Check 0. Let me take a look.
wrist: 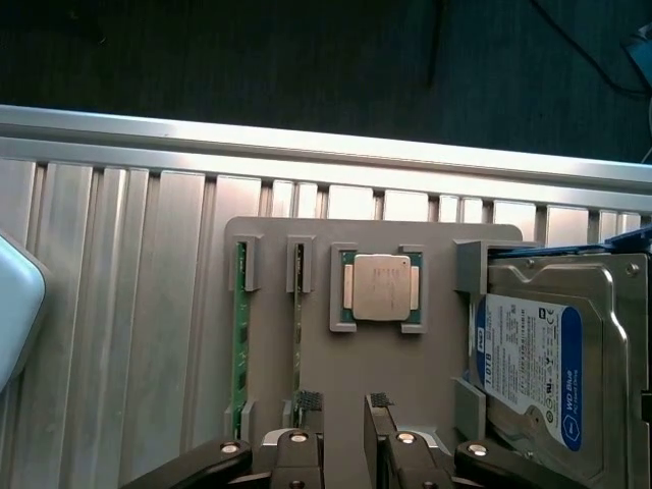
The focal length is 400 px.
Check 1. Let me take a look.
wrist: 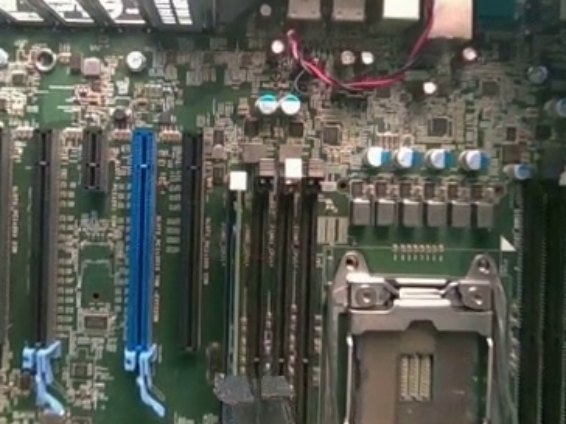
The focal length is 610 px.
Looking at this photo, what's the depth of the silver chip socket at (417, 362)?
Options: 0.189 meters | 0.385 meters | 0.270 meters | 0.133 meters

0.270 meters

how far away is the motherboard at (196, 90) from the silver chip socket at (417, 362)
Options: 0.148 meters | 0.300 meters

0.148 meters

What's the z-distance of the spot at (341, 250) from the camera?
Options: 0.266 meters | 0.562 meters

0.266 meters

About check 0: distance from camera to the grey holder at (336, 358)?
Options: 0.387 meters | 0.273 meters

0.273 meters

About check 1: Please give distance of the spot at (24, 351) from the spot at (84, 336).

0.025 meters

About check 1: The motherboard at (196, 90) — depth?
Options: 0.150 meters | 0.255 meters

0.255 meters

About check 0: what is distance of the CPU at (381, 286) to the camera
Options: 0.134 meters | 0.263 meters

0.263 meters

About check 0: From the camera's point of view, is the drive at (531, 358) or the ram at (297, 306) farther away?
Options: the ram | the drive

the ram

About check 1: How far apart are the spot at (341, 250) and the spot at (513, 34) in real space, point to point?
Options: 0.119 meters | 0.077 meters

0.119 meters

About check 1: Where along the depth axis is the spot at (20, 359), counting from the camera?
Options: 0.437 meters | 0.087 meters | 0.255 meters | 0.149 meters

0.255 meters

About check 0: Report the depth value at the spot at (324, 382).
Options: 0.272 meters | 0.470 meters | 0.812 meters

0.272 meters

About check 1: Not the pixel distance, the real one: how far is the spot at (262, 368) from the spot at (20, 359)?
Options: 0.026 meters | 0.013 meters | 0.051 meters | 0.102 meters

0.102 meters

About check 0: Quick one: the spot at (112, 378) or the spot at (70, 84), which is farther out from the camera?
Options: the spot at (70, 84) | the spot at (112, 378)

the spot at (70, 84)

